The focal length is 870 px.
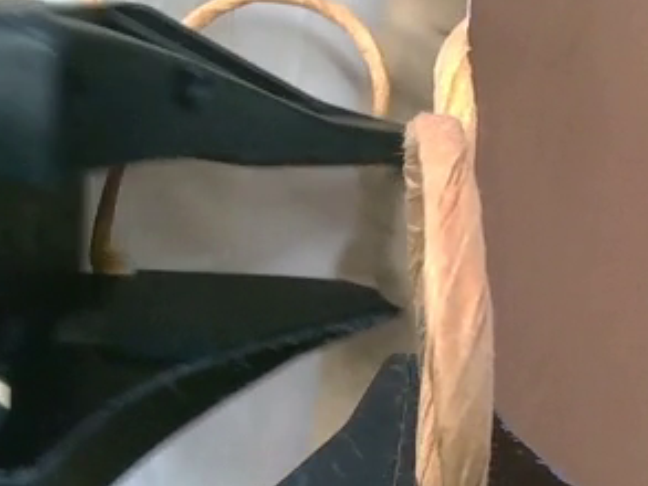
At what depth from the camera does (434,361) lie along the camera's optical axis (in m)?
0.091

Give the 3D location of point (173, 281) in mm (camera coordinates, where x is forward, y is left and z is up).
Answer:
(212, 35, -9)

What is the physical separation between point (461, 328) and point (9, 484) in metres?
0.081

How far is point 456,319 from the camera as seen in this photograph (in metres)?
0.090

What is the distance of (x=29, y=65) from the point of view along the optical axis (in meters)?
0.120

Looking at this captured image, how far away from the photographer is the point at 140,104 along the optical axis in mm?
147

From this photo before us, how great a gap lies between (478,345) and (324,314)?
11.6cm

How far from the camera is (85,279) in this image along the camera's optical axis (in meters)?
0.208

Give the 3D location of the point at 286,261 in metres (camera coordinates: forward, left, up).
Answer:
(0.248, 0.010, -0.005)

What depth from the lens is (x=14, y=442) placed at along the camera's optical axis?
0.475ft

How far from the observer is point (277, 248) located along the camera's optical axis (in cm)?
24.8

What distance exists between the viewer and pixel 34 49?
0.119m

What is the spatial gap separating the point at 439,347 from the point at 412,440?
0.015 m

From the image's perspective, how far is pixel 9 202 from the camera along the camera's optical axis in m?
0.148

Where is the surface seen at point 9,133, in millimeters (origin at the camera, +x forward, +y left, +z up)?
(123, 41, 15)
